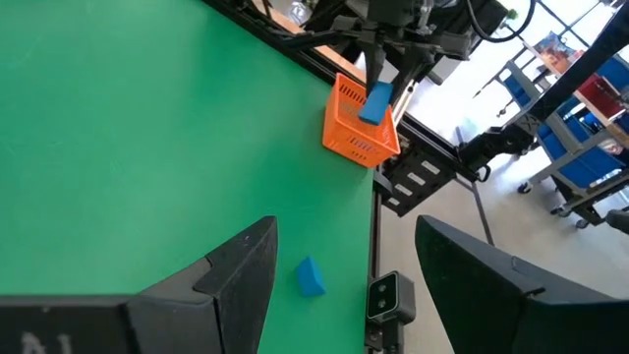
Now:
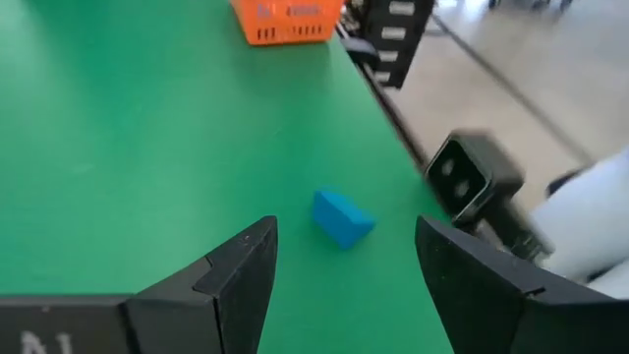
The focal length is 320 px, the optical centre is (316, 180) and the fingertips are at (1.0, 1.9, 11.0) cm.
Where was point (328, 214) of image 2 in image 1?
[305, 269]
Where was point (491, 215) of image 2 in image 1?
[387, 329]
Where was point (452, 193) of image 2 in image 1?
[376, 303]
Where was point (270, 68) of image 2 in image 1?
[324, 166]
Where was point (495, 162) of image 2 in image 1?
[405, 300]
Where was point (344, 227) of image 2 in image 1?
[309, 283]
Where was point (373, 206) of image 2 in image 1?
[331, 281]
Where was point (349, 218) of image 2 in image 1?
[315, 278]
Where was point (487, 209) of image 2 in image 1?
[388, 324]
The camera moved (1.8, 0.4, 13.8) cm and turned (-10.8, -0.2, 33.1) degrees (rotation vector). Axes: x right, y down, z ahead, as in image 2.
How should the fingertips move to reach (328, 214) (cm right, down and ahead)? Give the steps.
Same point in image 1: (305, 269)
Lens distortion: small, but the parallax is too slight for a reliable depth
Depth ~ 18.8 cm
Right of the camera = (x - centre x) * depth / focal length = (328 - 316) * 18.8 / 320 = 0.7 cm
Down from the camera = (y - centre y) * depth / focal length = (214 - 180) * 18.8 / 320 = 2.0 cm
Offset = (right, down, depth) - fingertips = (0.7, 2.0, 18.8) - (1.0, 1.9, 11.0) = (-0.3, 0.1, 7.8) cm
Between the fingers? no
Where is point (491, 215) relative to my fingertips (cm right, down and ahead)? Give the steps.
Same point in image 1: (387, 329)
Lens distortion: small
With the camera's turn undone = (387, 329) rotated by (10.8, 0.2, -33.1) degrees = (434, 205)
Disparity in x = 434 - 491 = -57 px
Pixels from centre = 434 - 316 = 118 px
Depth = (focal length * move right - pixels from centre * move ahead) / disparity = (320 * 1.8 - 118 * 13.8) / (-57) = (576 - 1628.4) / (-57) = -1052.4 / (-57) = 18.5 cm
Right of the camera ~ 10.3 cm
Down from the camera ~ 2.1 cm
Offset = (right, down, depth) - fingertips = (10.3, 2.1, 18.5) - (1.0, 1.9, 11.0) = (9.3, 0.2, 7.5) cm
Between the fingers? no
